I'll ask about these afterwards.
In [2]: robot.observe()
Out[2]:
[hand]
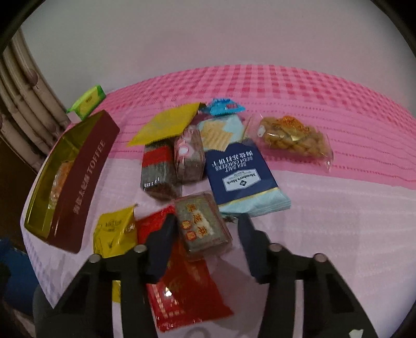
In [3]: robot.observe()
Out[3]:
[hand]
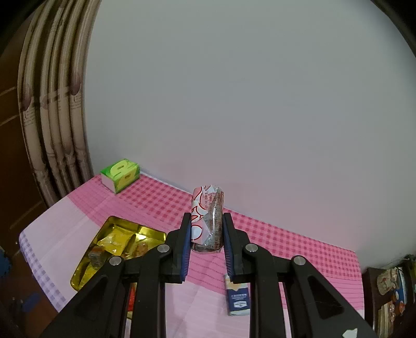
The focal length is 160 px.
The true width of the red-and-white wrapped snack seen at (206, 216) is 0.021 metres.
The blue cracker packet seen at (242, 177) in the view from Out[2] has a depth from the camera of 0.130 metres.
